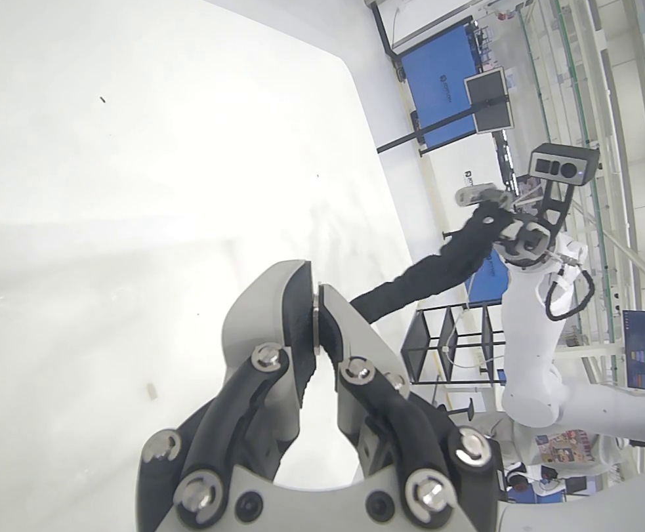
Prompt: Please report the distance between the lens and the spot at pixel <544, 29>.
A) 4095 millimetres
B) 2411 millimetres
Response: A

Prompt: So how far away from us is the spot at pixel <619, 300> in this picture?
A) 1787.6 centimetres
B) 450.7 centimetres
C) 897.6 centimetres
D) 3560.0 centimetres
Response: B

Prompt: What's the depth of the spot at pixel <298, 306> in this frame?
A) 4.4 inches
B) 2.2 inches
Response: A

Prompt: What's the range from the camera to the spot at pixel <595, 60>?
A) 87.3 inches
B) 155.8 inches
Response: B

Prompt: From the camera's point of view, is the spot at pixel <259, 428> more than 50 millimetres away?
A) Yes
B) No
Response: A

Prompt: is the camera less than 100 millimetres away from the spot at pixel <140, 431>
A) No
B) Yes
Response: A

